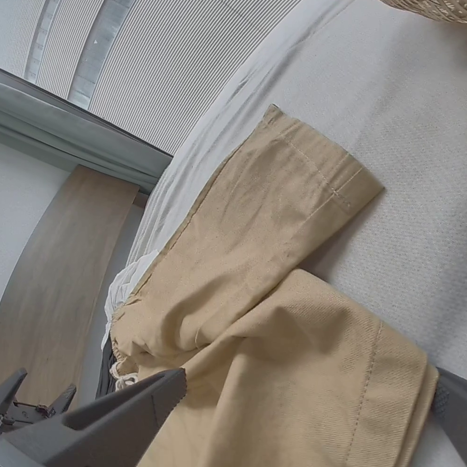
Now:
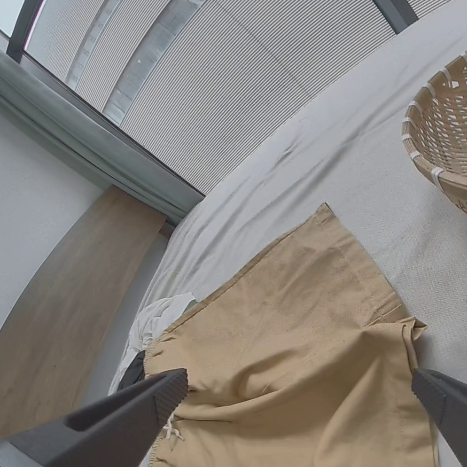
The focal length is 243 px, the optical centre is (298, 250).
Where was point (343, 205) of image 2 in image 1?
[293, 100]
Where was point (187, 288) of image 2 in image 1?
[154, 246]
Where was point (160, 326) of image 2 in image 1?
[128, 291]
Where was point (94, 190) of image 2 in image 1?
[60, 173]
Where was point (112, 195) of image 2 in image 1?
[80, 174]
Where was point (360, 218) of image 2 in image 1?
[309, 101]
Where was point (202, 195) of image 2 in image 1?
[171, 156]
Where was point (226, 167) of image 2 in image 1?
[191, 122]
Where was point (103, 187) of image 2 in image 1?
[69, 169]
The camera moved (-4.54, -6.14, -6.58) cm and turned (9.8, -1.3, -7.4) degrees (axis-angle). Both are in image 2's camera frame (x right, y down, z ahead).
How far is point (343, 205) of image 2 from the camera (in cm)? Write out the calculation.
In image 1: (293, 100)
Lens distortion: too large to triangulate
Depth ≈ 33.8 cm
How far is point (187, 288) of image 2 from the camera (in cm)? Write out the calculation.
In image 1: (154, 246)
Lens distortion: too large to triangulate
Depth ≈ 62.6 cm
